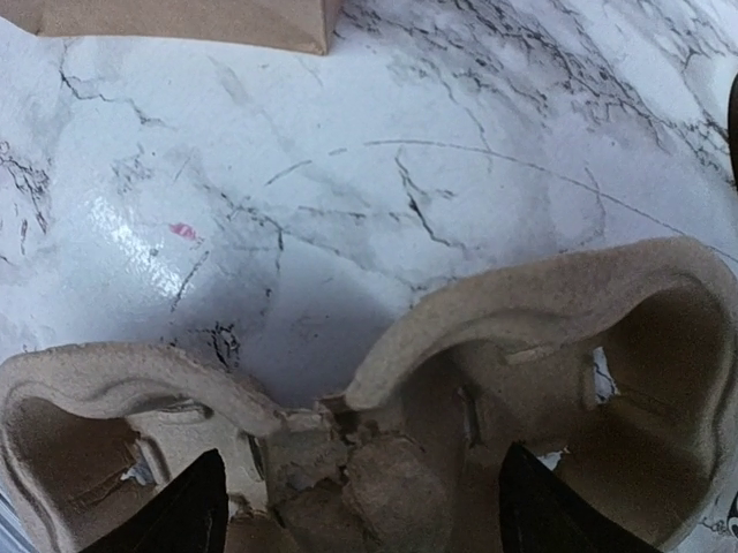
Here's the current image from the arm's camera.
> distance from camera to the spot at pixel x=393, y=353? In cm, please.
6.8
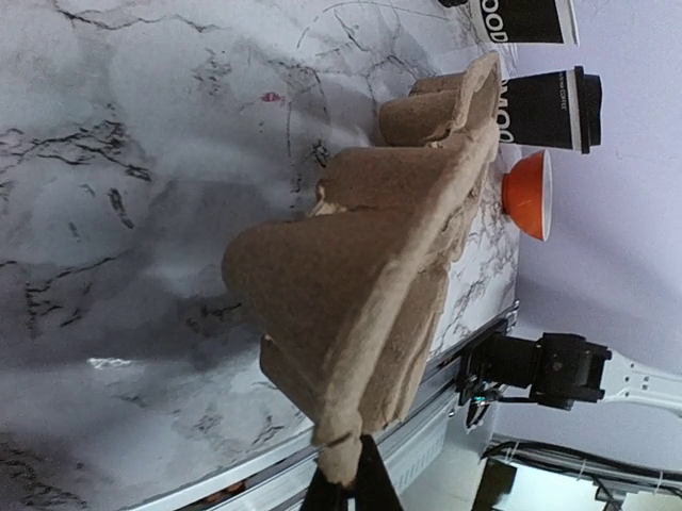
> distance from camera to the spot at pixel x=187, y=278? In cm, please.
10.6
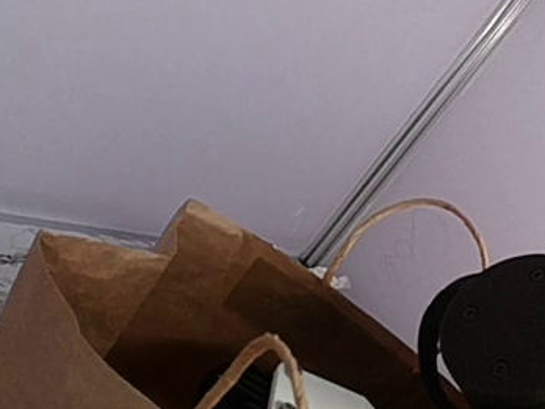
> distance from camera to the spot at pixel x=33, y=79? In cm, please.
57.4
